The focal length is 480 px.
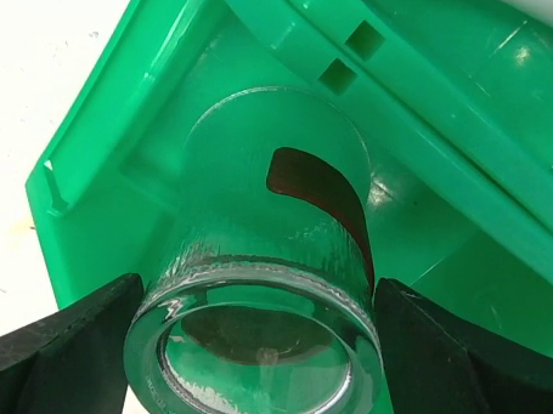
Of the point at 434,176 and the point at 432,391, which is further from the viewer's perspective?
the point at 434,176

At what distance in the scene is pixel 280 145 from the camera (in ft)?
0.512

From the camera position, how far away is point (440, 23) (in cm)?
17.5

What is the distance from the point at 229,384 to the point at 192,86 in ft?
0.385

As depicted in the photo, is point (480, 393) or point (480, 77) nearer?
point (480, 393)

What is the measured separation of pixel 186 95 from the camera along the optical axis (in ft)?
0.633

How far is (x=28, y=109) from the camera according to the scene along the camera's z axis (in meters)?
0.203

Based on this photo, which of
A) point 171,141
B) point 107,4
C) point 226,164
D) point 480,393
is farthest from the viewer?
point 171,141

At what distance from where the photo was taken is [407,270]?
0.763 feet

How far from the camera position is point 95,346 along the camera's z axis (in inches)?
4.17

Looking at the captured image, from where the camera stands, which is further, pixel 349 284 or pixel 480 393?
pixel 349 284

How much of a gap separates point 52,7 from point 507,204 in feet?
0.571

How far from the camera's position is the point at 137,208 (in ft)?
0.648

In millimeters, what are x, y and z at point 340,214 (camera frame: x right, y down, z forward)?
(18, 2, 137)

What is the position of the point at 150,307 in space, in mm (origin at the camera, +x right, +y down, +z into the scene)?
(-29, 23, 107)

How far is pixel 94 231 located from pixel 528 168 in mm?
143

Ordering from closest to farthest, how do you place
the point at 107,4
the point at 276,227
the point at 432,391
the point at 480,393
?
1. the point at 480,393
2. the point at 432,391
3. the point at 276,227
4. the point at 107,4

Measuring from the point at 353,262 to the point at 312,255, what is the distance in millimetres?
15

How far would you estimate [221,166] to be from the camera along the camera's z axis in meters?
0.153

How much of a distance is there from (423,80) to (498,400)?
7.2cm

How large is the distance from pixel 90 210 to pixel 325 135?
93 mm

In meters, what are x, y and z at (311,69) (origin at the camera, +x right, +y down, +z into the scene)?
(0.008, -0.031, 0.111)

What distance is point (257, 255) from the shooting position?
0.358 feet
